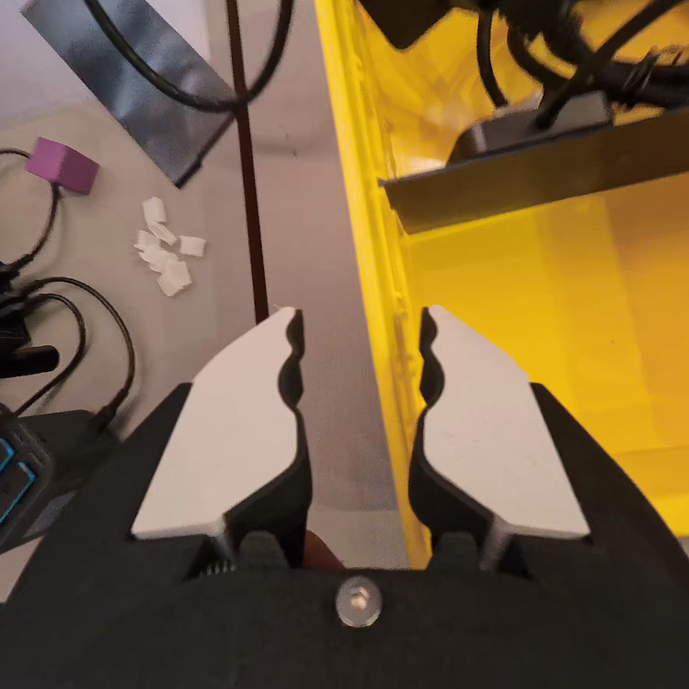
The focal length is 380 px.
<question>The yellow bin at x=592, y=329 is how far from the surface at x=139, y=263, in millimetres? Format: JSON</question>
<answer>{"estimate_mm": 287}</answer>
<question>How far off is the yellow bin at x=592, y=329 from whoever took this picture, in millimetres? Format: JSON</question>
<answer>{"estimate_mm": 188}</answer>
<question>Along the viewing direction, how far away is the white table at x=326, y=232, in millimetres? Format: JSON</question>
<answer>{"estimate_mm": 226}</answer>
<question>camera-to-purple block at x=62, y=165 minus camera-to-surface at x=231, y=584, in millimetres? Format: JSON</question>
<answer>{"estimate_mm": 205}</answer>
<question>Which is further into the scene, the surface at x=146, y=463 or the black divider at x=592, y=174? Format: JSON</question>
<answer>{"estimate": "black divider at x=592, y=174"}</answer>
<question>The surface at x=138, y=87 closer than 590 mm to the lens? Format: JSON</question>
<answer>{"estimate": true}</answer>
<question>Can you tell how far the surface at x=154, y=287 is from the camera, in millimetres? Format: JSON</question>
<answer>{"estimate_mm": 265}</answer>
